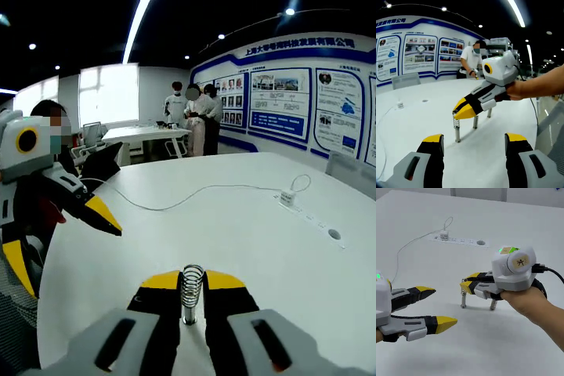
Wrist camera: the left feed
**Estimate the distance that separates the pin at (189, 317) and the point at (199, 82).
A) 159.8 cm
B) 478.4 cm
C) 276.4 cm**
B

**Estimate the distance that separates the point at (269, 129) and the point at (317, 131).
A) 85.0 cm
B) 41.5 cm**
A

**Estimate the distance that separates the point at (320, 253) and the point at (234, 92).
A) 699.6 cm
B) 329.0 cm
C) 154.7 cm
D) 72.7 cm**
B

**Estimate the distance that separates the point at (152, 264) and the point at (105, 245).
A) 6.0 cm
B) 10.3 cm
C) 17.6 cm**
B

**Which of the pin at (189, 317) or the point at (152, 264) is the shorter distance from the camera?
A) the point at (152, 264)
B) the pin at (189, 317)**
B

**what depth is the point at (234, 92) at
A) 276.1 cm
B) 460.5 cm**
A

